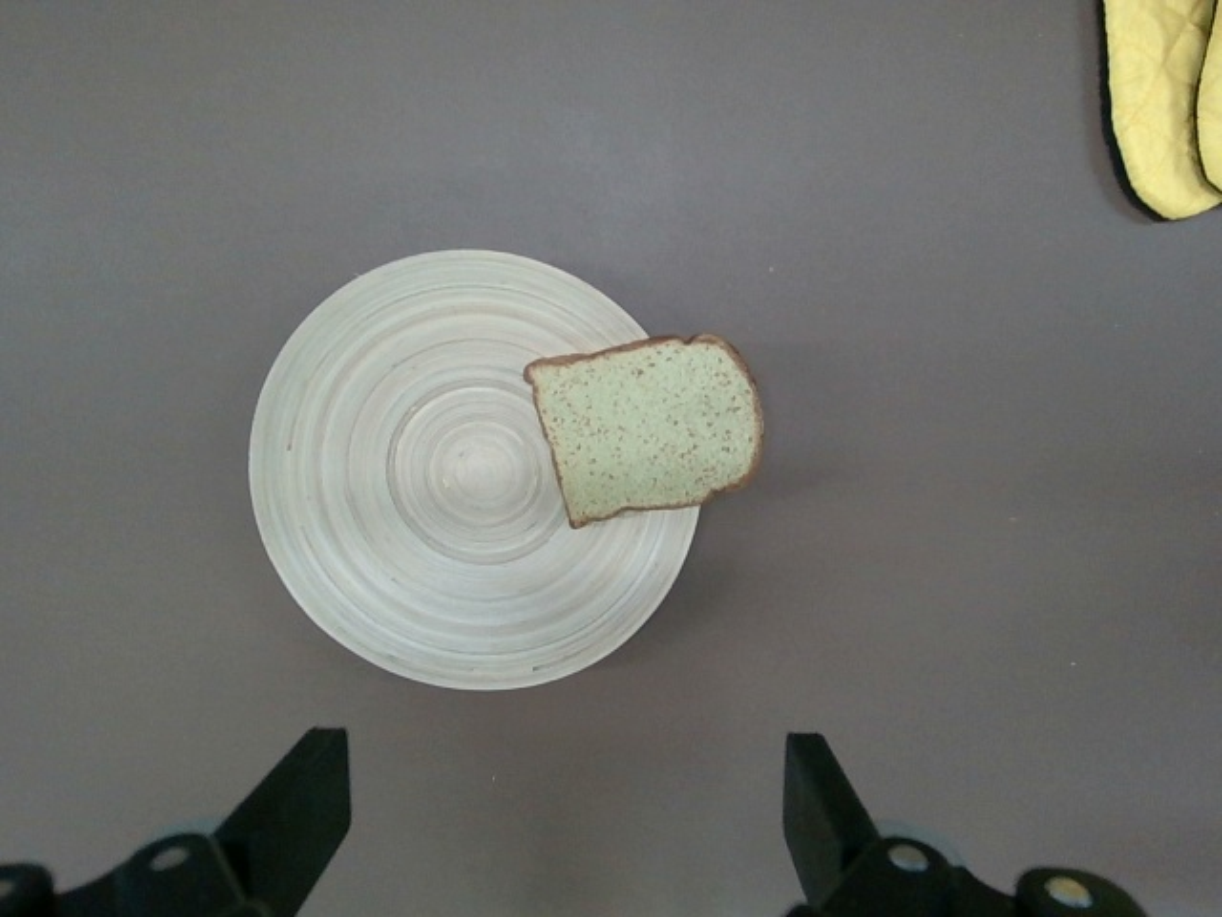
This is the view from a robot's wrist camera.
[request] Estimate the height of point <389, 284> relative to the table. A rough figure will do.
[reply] 3 cm
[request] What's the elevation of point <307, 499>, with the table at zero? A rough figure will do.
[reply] 2 cm
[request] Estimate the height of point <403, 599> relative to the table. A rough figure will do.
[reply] 2 cm
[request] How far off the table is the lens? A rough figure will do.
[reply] 52 cm
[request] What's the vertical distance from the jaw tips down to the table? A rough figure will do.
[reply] 37 cm
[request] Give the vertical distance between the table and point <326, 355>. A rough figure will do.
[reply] 3 cm
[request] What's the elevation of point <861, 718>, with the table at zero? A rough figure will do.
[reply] 0 cm
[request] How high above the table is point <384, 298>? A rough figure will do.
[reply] 3 cm
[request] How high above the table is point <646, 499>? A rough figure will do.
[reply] 4 cm
